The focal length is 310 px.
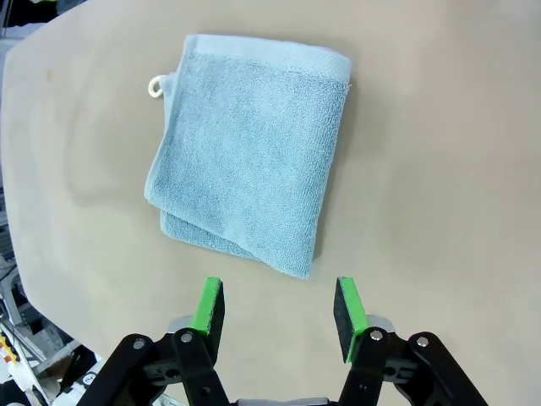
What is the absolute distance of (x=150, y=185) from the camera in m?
0.272

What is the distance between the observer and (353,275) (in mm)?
261

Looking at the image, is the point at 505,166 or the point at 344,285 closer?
the point at 344,285

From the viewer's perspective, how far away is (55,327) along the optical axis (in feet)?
5.072

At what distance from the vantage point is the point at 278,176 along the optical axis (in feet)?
0.804

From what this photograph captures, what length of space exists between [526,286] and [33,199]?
0.705m

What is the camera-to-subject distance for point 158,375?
0.319ft

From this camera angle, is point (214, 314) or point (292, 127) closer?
point (214, 314)

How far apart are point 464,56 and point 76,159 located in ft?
1.501

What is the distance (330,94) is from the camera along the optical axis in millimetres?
206

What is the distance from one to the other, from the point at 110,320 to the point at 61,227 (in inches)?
6.66

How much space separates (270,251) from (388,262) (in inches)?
4.03

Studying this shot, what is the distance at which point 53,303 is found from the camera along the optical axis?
0.495 meters

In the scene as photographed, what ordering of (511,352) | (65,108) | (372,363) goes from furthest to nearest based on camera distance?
(65,108) > (511,352) > (372,363)

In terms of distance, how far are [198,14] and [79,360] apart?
223.2 centimetres

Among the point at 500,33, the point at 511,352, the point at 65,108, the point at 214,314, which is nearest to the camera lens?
the point at 214,314

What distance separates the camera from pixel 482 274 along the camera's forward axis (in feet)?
0.714

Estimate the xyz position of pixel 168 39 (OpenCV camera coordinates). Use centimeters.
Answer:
(-10.6, -17.5, 27.0)

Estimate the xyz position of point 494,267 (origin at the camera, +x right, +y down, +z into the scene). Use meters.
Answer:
(0.192, 0.050, 0.212)

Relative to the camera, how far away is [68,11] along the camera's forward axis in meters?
0.314

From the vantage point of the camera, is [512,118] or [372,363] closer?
[372,363]

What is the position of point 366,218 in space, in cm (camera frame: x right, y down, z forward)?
(7.8, 0.7, 24.5)

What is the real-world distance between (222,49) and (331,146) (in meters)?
0.129
